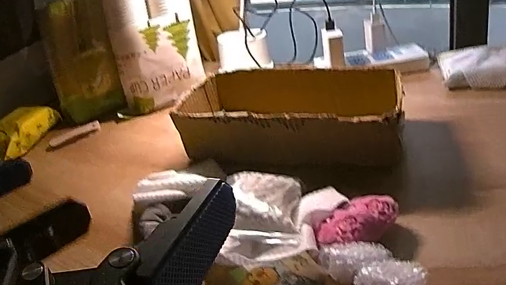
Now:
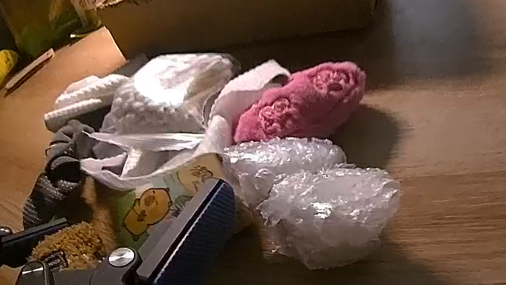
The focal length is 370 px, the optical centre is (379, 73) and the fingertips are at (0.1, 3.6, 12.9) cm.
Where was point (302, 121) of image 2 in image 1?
[363, 232]
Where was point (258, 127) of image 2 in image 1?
[337, 234]
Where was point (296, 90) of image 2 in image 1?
[360, 213]
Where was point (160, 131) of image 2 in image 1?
[262, 229]
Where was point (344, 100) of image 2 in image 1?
[387, 221]
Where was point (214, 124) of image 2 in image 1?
[304, 229]
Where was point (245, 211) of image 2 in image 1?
[328, 282]
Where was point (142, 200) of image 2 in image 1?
[254, 273]
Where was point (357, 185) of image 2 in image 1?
[407, 269]
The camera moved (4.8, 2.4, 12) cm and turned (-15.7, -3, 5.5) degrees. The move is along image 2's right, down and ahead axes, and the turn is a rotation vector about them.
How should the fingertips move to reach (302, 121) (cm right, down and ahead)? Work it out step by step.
Match in image 1: (363, 232)
Lens distortion: large, but it mostly cancels out here
Without the rotation = (363, 232) rotated by (15.7, 3, -5.5) degrees = (392, 122)
Shift in x = 392 - 302 = 90 px
Pixels from centre = 392 - 379 = 13 px
Depth = (focal length * move right - pixels from centre * move ahead) / shift = (370 * 4.8 - 13 * 12) / 90 = (1776 - 156) / 90 = 1620 / 90 = 18.0 cm
Right of the camera = (x - centre x) * depth / focal length = (302 - 379) * 18.0 / 370 = -3.7 cm
Down from the camera = (y - centre y) * depth / focal length = (121 - 73) * 18.0 / 370 = 2.3 cm
From the fingertips = (right, down, depth) - fingertips = (-3.7, 2.3, 18.0) - (0.1, 3.6, 12.9) = (-3.8, -1.3, 5.1) cm
Between the fingers? no
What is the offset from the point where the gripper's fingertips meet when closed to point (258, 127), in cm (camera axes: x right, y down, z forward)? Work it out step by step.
Match in image 1: (337, 234)
Lens distortion: large, but it mostly cancels out here
Without the rotation = (337, 234) rotated by (15.7, 3, -5.5) degrees = (369, 126)
Shift in x = 369 - 258 = 111 px
Pixels from centre = 369 - 379 = -10 px
Depth = (focal length * move right - pixels from centre * move ahead) / shift = (370 * 4.8 - (-10) * 12) / 111 = (1776 - (-120)) / 111 = 1896 / 111 = 17.1 cm
Right of the camera ~ -5.9 cm
Down from the camera ~ 2.6 cm
From the fingertips = (right, down, depth) - fingertips = (-5.9, 2.6, 17.1) - (0.1, 3.6, 12.9) = (-6.0, -1.0, 4.2) cm
Between the fingers? no
